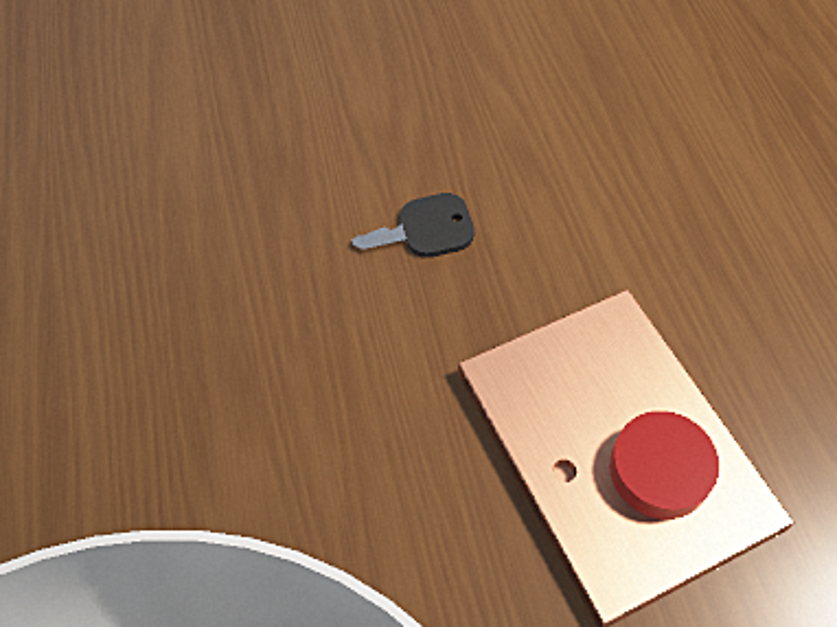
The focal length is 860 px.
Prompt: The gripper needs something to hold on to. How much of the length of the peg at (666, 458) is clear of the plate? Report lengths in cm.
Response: 1.0

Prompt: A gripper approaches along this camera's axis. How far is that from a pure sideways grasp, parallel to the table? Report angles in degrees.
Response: 59

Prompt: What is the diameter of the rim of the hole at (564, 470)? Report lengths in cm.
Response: 0.7

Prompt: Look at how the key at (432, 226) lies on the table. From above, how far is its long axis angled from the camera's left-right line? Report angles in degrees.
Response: 15

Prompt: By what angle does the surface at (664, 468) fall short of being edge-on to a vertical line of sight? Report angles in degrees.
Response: 90

